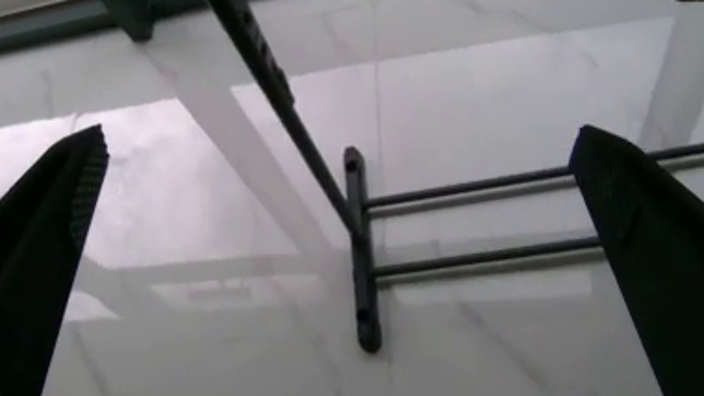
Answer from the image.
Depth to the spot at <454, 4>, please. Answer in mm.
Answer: The spot at <454, 4> sits 1459 mm from the camera.
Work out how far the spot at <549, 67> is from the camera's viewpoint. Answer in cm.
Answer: The depth of the spot at <549, 67> is 132.4 cm.
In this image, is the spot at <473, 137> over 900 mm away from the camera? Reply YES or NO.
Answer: YES
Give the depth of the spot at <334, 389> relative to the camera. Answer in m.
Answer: The spot at <334, 389> lies at roughly 1.082 m from the camera.
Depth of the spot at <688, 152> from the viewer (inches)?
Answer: In this image, the depth of the spot at <688, 152> is roughly 45.5 in.
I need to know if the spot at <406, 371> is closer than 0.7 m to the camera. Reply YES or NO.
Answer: NO
